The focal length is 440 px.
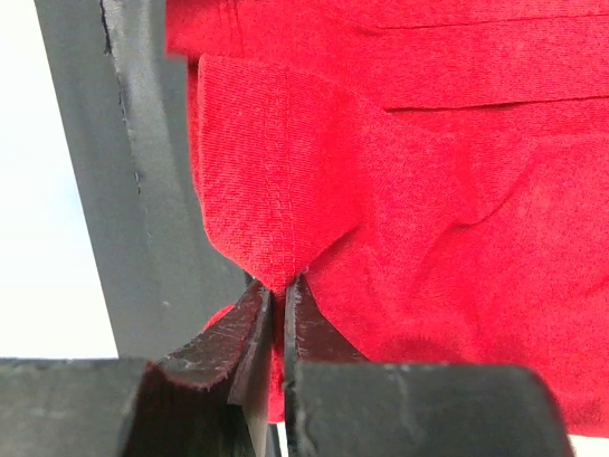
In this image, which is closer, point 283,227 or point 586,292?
point 283,227

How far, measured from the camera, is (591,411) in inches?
6.77

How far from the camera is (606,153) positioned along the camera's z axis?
151 millimetres

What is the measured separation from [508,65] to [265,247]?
0.115 metres

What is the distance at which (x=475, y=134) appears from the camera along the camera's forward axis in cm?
17.1

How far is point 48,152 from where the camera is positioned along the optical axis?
282 millimetres

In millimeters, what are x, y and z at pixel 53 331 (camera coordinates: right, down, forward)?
(-192, 78, 329)

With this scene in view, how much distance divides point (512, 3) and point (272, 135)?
0.106 metres

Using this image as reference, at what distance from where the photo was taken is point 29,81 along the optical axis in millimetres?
275

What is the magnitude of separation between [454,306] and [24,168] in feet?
0.956

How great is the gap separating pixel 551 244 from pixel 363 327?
0.255ft

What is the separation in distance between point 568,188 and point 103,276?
267 millimetres

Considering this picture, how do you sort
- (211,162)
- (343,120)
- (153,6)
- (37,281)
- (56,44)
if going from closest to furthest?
1. (211,162)
2. (343,120)
3. (153,6)
4. (56,44)
5. (37,281)

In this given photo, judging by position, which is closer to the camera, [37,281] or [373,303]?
[373,303]

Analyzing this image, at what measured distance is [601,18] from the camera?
0.148 m

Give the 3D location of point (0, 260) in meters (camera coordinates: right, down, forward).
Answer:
(-0.240, 0.026, 0.339)

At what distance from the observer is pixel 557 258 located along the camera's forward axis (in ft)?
0.545

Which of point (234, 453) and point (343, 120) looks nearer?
point (234, 453)

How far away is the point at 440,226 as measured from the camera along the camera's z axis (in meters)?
0.165

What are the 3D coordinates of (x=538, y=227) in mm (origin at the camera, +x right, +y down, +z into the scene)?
(89, 0, 168)

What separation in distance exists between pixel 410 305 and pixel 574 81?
100mm

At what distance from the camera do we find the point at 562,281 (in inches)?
6.55

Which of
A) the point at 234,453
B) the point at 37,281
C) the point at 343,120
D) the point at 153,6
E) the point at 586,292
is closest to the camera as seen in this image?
the point at 234,453
